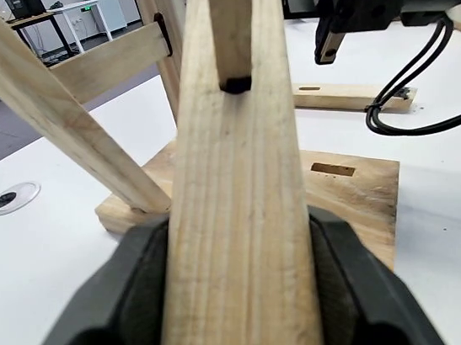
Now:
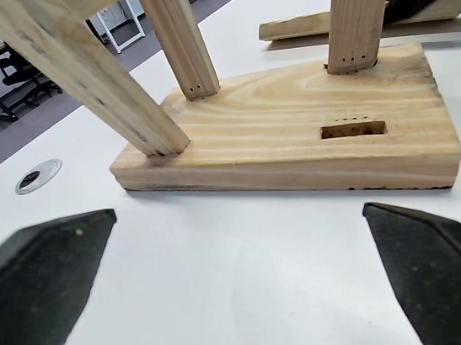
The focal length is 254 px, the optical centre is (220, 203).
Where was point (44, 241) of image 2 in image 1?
on the gripper
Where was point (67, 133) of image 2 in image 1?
[45, 156]
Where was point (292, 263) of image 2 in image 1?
hidden
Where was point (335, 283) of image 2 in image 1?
hidden
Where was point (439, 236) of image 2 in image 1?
on the gripper
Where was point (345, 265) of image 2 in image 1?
hidden
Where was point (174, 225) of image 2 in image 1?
hidden
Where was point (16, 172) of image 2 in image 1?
out of view
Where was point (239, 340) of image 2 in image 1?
out of view
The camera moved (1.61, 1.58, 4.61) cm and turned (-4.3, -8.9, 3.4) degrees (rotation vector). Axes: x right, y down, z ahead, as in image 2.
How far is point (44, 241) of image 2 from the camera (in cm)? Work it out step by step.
Match in image 1: it moves with the camera, so can't triangulate
Estimated depth ~ 6.1 cm
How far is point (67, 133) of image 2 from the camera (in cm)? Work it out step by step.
Match in image 1: (45, 156)
Lens distortion: small
Without the rotation = (45, 156) rotated by (4.3, 8.9, -3.4) degrees = (93, 150)
Disparity in x = 93 - 67 = 26 px
Pixels from centre = 93 - 220 = -127 px
Depth = (focal length * move right - pixels from centre * move ahead) / disparity = (254 * 1.61 - (-127) * 4.61) / 26 = (408.94 - (-585.47)) / 26 = 994.41 / 26 = 38.2 cm
